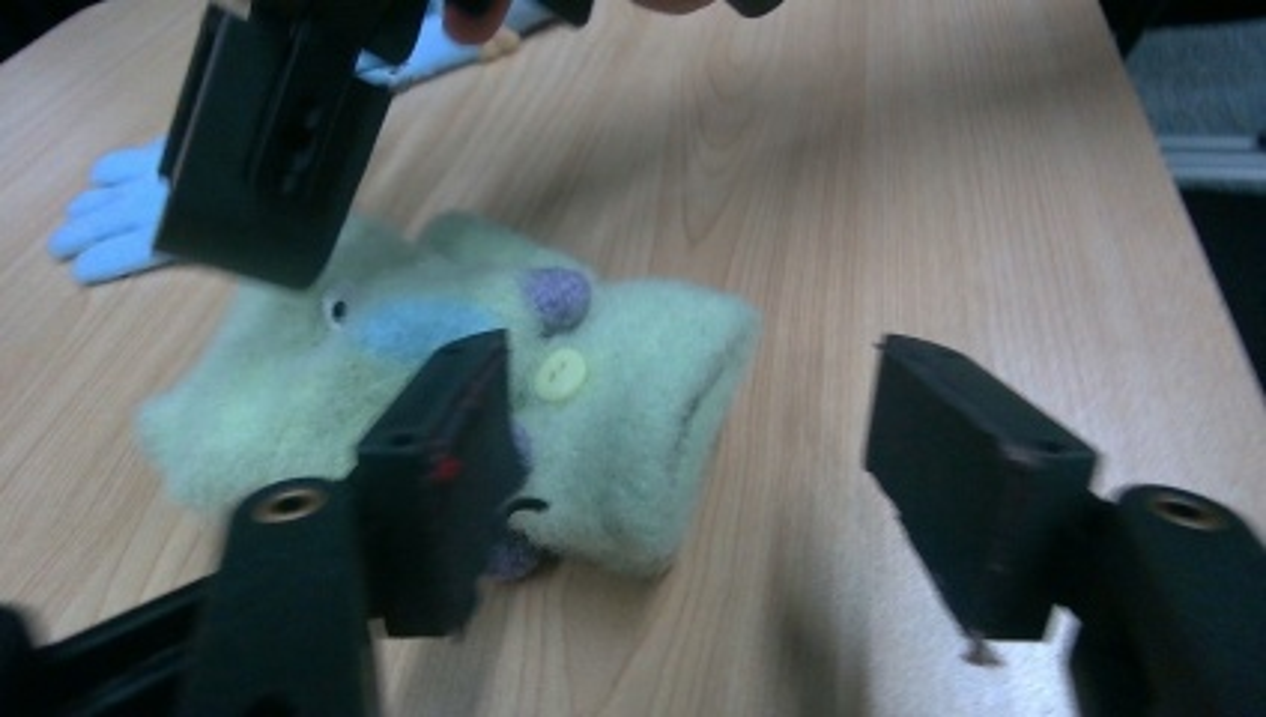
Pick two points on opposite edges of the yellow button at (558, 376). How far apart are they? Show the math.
Real span ≈ 1.2 cm
Edge pixels: (539, 396), (581, 354)
Span in pixels = √((581 − 539)² + (396 − 354)²) = 59 px
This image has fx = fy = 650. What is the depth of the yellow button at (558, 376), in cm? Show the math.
Depth = focal length × real span / span in pixels = 650 × 1.2 / 59 = 13.2 cm
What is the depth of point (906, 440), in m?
0.089
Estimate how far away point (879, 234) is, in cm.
18.4
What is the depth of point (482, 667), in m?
0.128
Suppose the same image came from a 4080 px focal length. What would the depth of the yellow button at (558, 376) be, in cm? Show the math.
Depth = focal length × real span / span in pixels = 4080 × 1.2 / 59 = 83.0 cm
